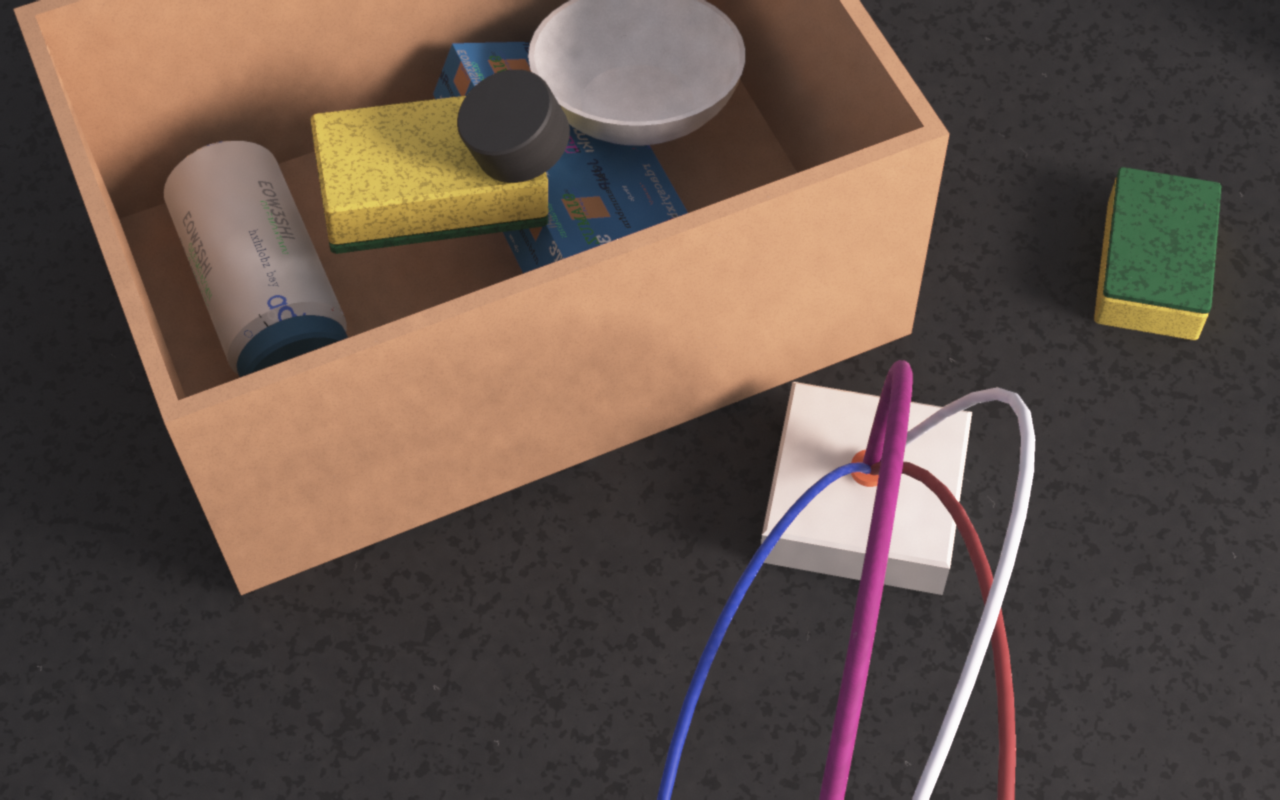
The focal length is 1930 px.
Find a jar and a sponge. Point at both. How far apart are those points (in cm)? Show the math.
Jar: pixel (252, 256), depth ≈ 99.5 cm
Sponge: pixel (1158, 253), depth ≈ 103.0 cm
Offset in the image plane ≈ 47.7 cm
Depth offset = 103.0 - 99.5 = 3.5 cm
Total distance = √(offset in the image plane² + depth offset²) = √(47.7² + 3.5²) = 47.8 cm
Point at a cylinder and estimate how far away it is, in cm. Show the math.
Position in the image: (513, 126)
Edges: (483, 79), (544, 172)
Apparent span = √((544 - 483)² + (172 - 79)²) = 111 px
Physical span ≈ 5.6 cm
Depth = focal length · physical span / apparent span = 1930 · 5.6 / 111 = 97.4 cm
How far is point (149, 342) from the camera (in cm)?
84.5
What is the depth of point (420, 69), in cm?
109.3
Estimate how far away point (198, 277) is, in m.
1.016
